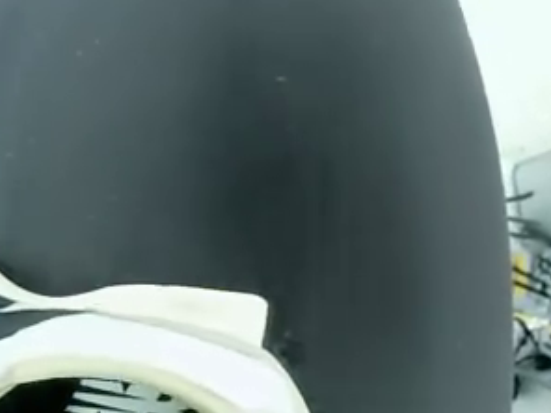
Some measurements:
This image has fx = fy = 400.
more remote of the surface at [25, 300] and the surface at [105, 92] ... the surface at [105, 92]
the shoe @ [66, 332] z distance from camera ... 8.9 cm
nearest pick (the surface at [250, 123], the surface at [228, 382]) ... the surface at [228, 382]
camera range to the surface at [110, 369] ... 8.7 cm
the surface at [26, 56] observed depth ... 18.6 cm
